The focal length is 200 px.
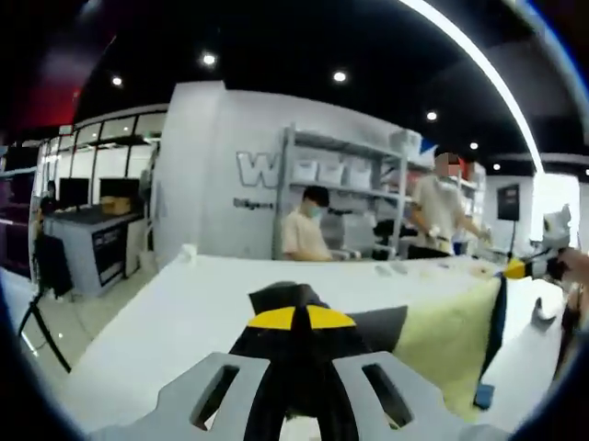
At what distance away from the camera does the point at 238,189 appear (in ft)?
8.161

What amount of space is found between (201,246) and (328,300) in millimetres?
2151

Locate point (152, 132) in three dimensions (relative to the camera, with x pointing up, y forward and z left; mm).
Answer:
(1505, 2395, 2515)

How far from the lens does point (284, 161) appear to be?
2495 millimetres

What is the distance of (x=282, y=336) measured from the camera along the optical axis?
0.249ft

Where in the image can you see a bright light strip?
(488,73)

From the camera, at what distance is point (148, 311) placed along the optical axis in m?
0.371

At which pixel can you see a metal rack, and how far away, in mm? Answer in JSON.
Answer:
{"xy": [354, 190], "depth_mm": 2160}

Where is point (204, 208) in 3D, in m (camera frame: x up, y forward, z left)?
(0.162, 2.342, 1.230)

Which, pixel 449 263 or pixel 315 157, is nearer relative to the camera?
pixel 449 263

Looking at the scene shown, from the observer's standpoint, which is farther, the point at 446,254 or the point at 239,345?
the point at 446,254

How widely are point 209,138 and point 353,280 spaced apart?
2309mm

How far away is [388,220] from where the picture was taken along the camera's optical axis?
8.799ft

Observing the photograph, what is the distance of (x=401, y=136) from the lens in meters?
2.434

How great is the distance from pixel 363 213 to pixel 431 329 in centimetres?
221.3

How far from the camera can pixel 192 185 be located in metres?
2.126

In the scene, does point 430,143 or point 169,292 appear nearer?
point 169,292

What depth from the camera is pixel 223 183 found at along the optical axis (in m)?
2.410

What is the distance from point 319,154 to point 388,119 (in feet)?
5.297
